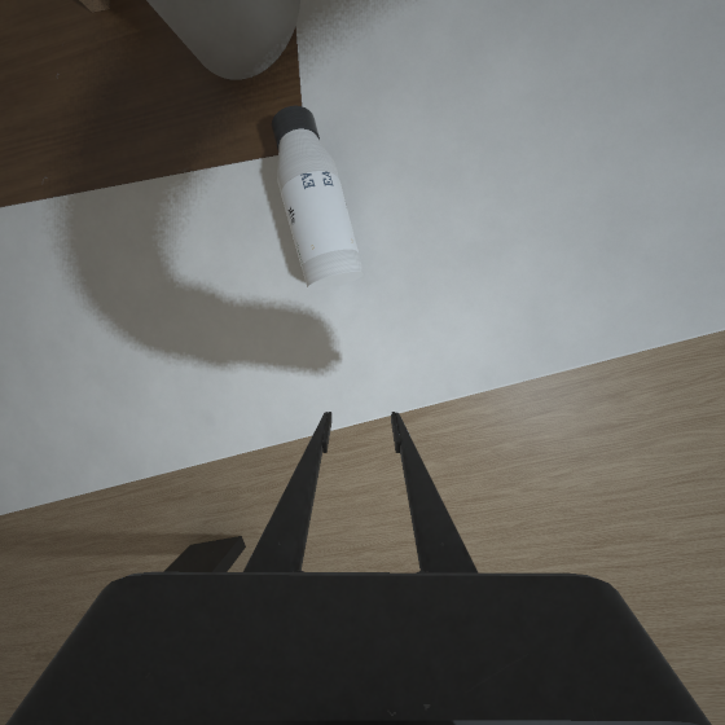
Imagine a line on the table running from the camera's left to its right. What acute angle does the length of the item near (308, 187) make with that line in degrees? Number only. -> 75
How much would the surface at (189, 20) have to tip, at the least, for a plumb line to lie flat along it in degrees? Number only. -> 1
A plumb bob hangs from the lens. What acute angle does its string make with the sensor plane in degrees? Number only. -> 76
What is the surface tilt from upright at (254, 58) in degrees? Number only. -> 1
